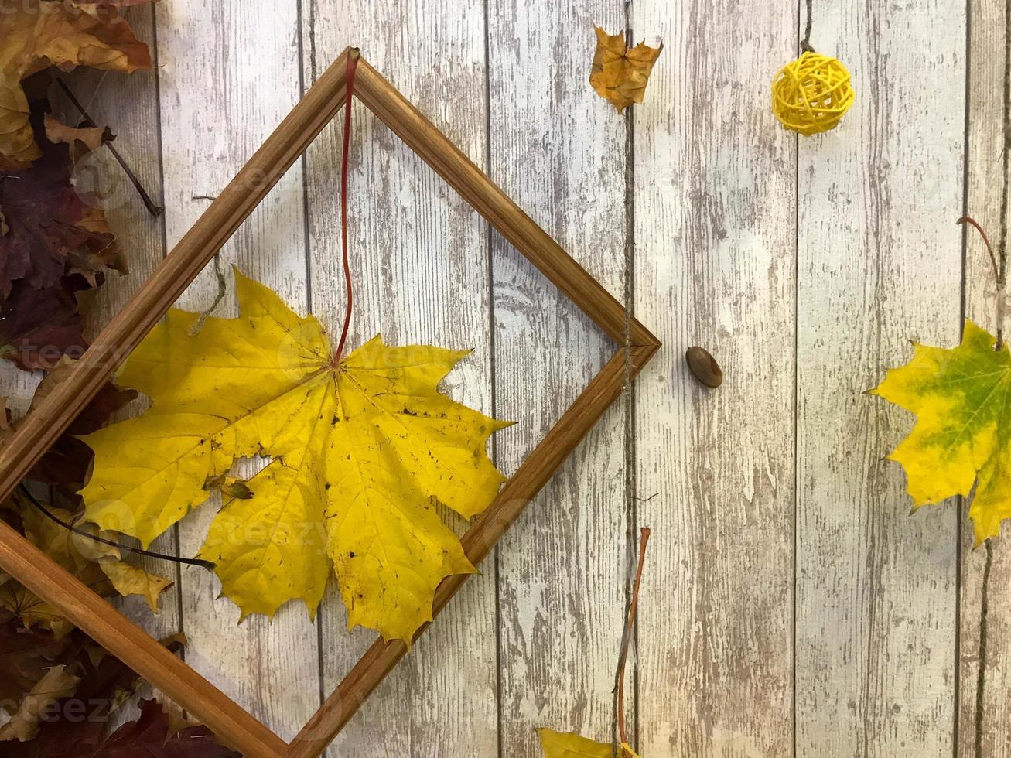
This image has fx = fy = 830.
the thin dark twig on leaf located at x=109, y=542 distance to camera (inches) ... 17.5
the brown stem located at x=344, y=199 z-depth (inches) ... 16.5
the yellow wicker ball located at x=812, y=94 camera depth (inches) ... 15.7
